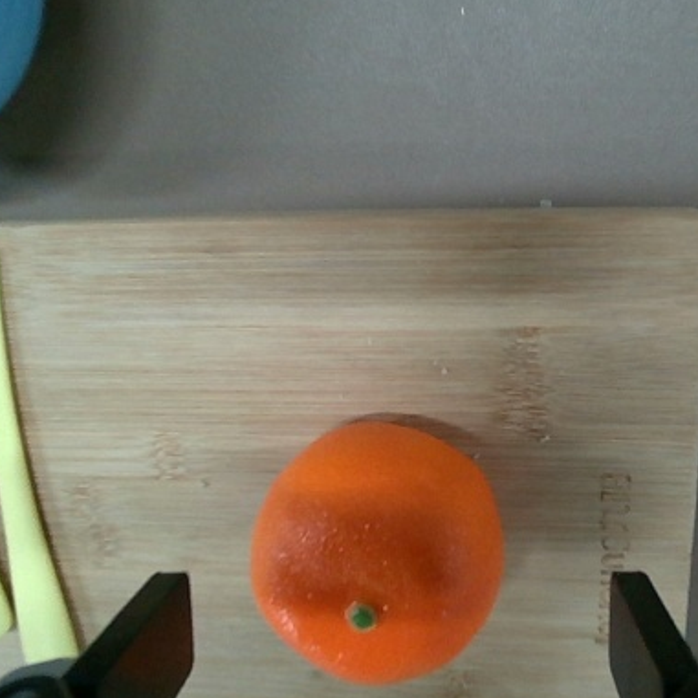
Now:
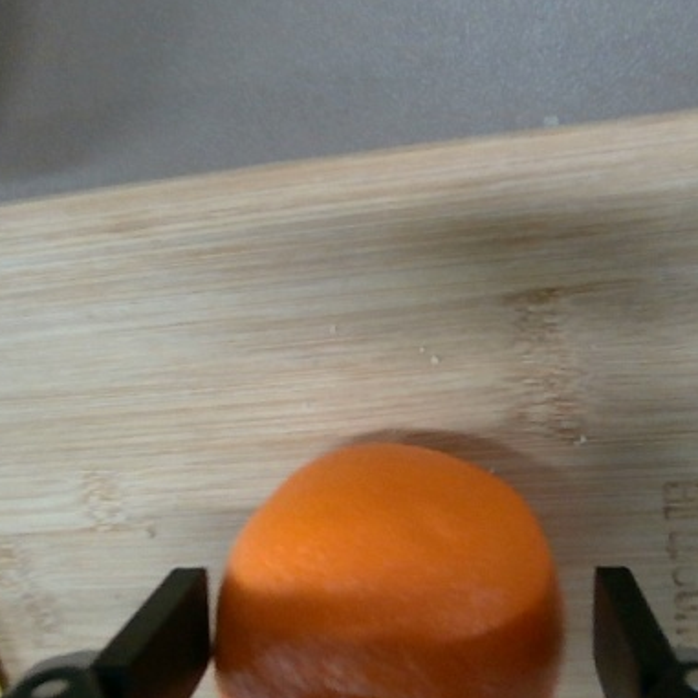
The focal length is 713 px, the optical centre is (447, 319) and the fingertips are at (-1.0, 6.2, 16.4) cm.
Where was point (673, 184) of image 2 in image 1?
[629, 263]
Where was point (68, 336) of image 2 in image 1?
[158, 327]
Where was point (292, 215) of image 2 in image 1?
[348, 255]
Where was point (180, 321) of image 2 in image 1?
[250, 324]
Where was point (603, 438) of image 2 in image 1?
[561, 438]
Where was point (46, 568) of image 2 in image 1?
[113, 505]
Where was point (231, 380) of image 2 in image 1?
[285, 372]
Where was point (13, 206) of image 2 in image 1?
[126, 223]
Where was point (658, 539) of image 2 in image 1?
[594, 514]
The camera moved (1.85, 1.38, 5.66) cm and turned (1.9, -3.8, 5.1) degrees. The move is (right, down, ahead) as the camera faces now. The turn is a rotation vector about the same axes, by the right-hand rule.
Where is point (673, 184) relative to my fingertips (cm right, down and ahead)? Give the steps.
In image 1: (629, 263)
Lens distortion: small
Without the rotation = (629, 263) rotated by (-1.9, 3.8, -5.1) degrees = (675, 268)
Parallax in y = 268 - 184 = 84 px
Pixels from centre = 268 - 319 = -51 px
Depth = (focal length * move down - pixels from centre * move ahead) / parallax = (713 * 1.38 - (-51) * 5.66) / 84 = (983.94 - (-288.66)) / 84 = 1272.6 / 84 = 15.1 cm
Right of the camera = (x - centre x) * depth / focal length = (673 - 447) * 15.1 / 713 = 4.8 cm
Down from the camera = (y - centre y) * depth / focal length = (184 - 319) * 15.1 / 713 = -2.9 cm
From the fingertips = (right, down, depth) - fingertips = (4.8, -2.9, 15.1) - (-1.0, 6.2, 16.4) = (5.8, -9.1, -1.3) cm
If I closed now, would that point be between the fingertips? no
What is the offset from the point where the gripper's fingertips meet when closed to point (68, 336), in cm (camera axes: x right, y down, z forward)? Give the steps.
In image 1: (158, 327)
Lens distortion: small
Without the rotation = (158, 327) rotated by (-1.9, 3.8, -5.1) degrees = (214, 373)
Parallax in x = 214 - 68 = 146 px
Pixels from centre = 214 - 447 = -233 px
Depth = (focal length * move right - pixels from centre * move ahead) / parallax = (713 * 1.85 - (-233) * 5.66) / 146 = (1319.05 - (-1318.78)) / 146 = 2637.83 / 146 = 18.1 cm
Right of the camera = (x - centre x) * depth / focal length = (68 - 447) * 18.1 / 713 = -9.6 cm
Down from the camera = (y - centre y) * depth / focal length = (336 - 319) * 18.1 / 713 = 0.4 cm
From the fingertips = (right, down, depth) - fingertips = (-9.6, 0.4, 18.1) - (-1.0, 6.2, 16.4) = (-8.6, -5.8, 1.7) cm
If I closed now, would that point be between the fingertips? no
